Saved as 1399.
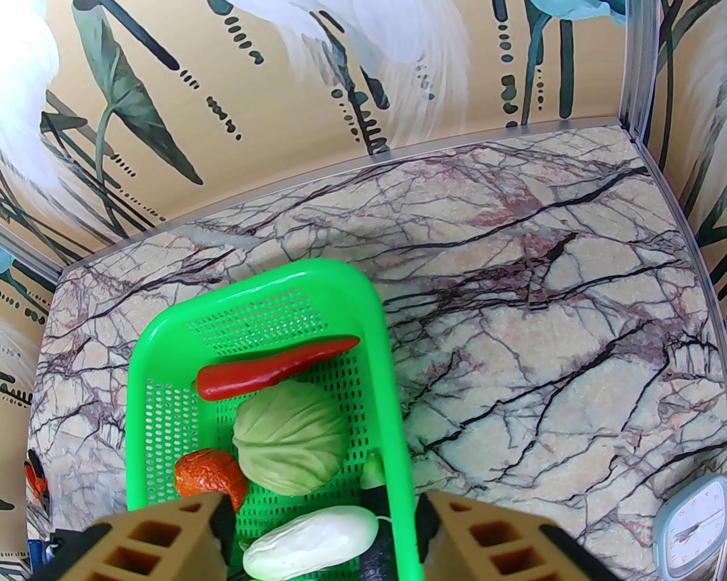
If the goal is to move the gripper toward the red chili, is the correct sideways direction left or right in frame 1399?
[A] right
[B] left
B
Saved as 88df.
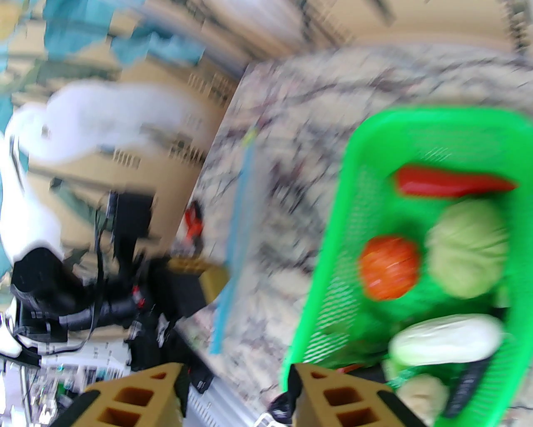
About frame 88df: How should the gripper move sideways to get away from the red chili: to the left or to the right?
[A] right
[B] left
B
